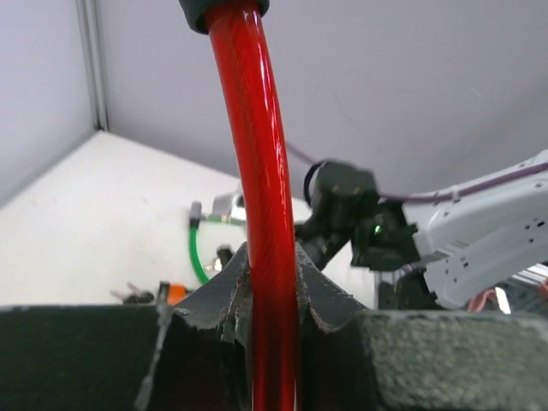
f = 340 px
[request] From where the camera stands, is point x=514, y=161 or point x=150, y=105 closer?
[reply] point x=514, y=161
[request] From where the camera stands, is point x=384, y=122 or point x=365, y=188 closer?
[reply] point x=365, y=188
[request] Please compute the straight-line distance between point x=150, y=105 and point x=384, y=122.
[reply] 53 centimeters
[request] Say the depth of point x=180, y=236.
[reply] 64 centimeters
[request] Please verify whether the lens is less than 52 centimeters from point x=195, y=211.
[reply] no
